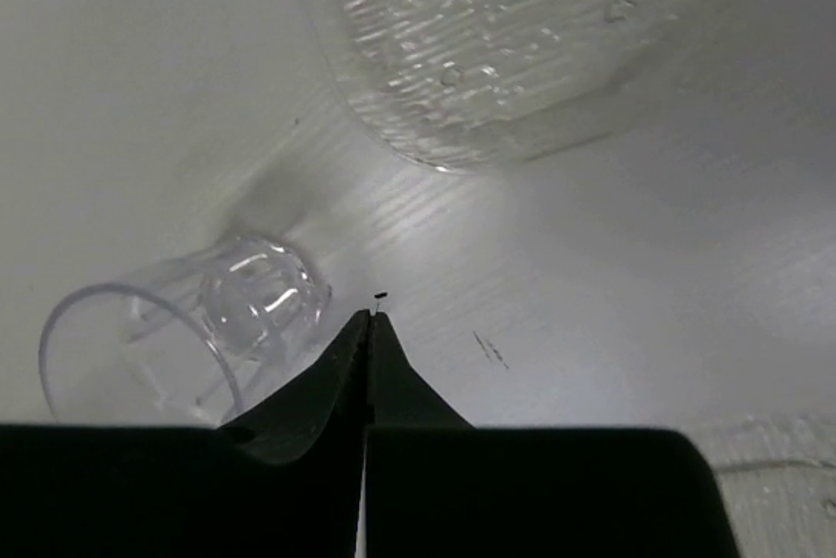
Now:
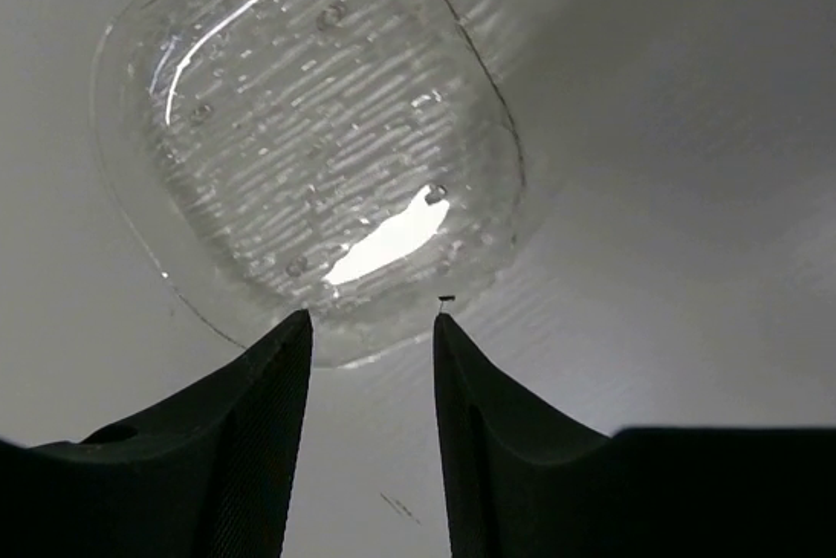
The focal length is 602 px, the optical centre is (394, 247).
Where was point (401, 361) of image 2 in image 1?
[537, 188]
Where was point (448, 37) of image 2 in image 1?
out of view
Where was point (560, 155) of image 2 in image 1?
out of view
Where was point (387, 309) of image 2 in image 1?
[538, 130]
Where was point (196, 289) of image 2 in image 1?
[333, 95]
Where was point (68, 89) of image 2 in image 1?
out of view
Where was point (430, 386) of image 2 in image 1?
[561, 217]
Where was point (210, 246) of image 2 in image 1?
[362, 49]
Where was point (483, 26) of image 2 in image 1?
out of view
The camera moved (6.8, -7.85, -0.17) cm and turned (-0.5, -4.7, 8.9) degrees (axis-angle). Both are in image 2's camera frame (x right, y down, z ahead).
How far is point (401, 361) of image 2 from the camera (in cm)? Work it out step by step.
Match in image 1: (537, 188)
Lens distortion: small
Corrected for the turn = (537, 188) rotated by (0.5, 4.7, -8.9) degrees = (579, 155)
Disparity in y = 155 - 361 = -206 px
Pixels from centre = 155 - 247 = -92 px
Depth = (focal length · move down - pixels from centre · move ahead) / disparity = (602 · (-7.85) - (-92) · (-0.17)) / (-206) = (-4725.7 - 15.64) / (-206) = -4741.34 / (-206) = 23.0 cm
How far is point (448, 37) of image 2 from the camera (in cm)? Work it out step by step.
Match in image 1: out of view, so can't triangulate
Depth by eye ≈ 18.3 cm
